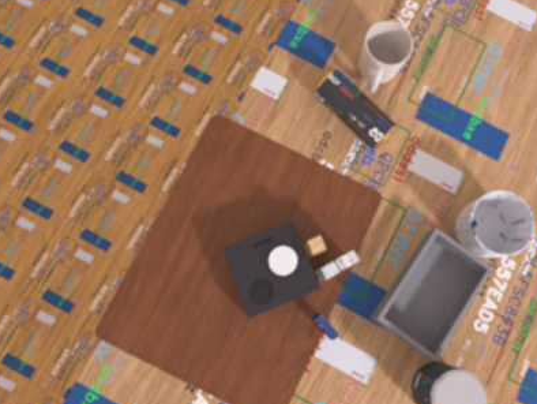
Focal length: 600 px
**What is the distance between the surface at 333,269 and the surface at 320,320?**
0.074 m

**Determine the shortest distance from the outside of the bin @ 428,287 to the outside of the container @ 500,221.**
0.007 m

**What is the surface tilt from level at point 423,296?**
0°

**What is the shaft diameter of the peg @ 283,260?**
0.039 m

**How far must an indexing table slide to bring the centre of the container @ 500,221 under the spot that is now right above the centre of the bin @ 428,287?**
0.132 m

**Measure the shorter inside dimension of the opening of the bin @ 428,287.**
0.086 m

